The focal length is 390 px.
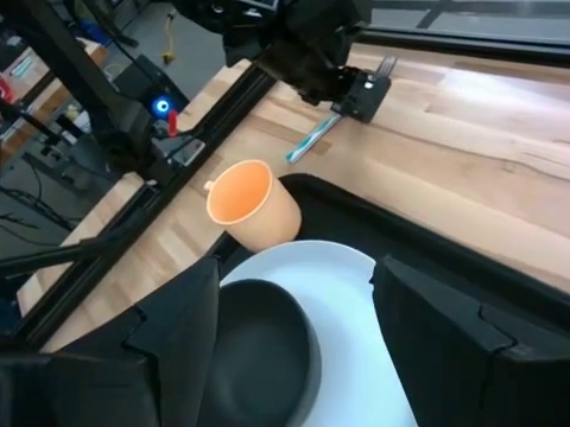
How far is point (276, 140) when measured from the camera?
592mm

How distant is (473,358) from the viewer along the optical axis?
2.52 inches

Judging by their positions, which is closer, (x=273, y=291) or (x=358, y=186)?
(x=273, y=291)

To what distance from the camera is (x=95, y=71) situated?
485mm

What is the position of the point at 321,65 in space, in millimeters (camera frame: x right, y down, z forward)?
(40, -167, 436)

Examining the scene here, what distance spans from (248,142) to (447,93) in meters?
0.29

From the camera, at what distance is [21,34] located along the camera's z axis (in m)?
0.42

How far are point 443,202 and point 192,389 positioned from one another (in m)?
0.38

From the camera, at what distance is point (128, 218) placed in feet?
2.07

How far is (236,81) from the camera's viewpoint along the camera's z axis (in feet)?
2.32

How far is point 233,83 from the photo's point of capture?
0.71m

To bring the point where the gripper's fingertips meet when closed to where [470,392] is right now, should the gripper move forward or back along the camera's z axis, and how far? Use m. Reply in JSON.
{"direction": "back", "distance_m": 0.045}

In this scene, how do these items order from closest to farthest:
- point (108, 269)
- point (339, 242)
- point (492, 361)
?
point (492, 361)
point (339, 242)
point (108, 269)

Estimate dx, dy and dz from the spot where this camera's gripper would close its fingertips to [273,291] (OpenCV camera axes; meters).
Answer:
(-0.017, 0.055, 0.255)

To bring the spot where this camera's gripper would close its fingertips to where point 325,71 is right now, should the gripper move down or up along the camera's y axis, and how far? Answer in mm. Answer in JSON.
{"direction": "up", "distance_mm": 181}

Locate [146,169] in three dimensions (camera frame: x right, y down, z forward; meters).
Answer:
(-0.216, -0.070, 0.594)

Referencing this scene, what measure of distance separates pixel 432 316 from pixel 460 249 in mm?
312

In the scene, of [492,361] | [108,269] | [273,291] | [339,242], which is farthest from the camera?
[108,269]

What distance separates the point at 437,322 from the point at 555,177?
14.70 inches

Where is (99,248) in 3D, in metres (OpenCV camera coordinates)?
(-0.295, 0.055, 0.599)

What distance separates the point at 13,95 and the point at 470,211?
173.9 centimetres

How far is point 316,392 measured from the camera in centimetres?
32.7

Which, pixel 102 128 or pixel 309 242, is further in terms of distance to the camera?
pixel 102 128

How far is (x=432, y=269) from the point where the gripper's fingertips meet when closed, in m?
0.30

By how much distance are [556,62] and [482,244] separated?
230 mm

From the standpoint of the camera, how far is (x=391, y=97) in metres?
0.52

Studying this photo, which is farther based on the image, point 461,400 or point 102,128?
point 102,128
